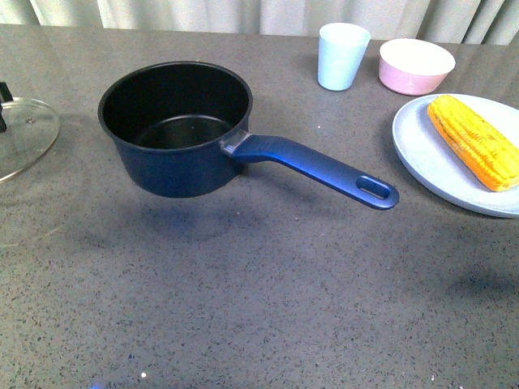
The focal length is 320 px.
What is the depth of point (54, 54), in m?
0.611
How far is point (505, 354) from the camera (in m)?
0.280
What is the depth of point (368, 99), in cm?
53.1
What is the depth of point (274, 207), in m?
0.379
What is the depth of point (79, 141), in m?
0.446
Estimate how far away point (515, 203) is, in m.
0.383
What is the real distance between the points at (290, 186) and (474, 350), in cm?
24.4
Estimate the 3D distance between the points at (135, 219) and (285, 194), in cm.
17.8
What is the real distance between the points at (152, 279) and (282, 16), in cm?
60.5
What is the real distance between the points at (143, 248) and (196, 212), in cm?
6.9
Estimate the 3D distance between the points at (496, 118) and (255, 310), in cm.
46.8
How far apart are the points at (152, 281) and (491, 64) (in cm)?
72.9
